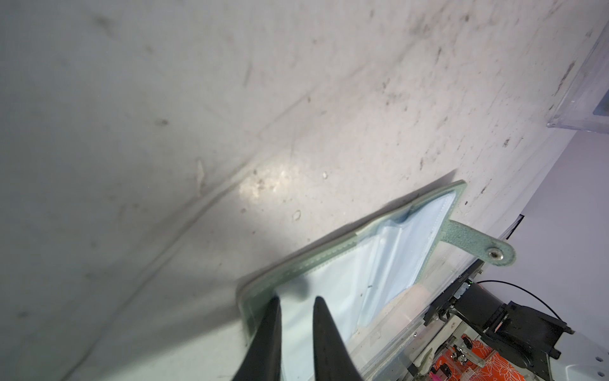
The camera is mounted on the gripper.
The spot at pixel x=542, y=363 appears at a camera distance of 332 millimeters.
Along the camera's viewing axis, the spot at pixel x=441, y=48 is 74 millimeters out.
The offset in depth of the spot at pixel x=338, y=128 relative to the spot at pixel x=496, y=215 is -280 millimeters.
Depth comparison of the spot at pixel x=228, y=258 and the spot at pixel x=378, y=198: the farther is the spot at pixel x=378, y=198.
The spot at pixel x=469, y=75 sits 91 millimeters from the camera.
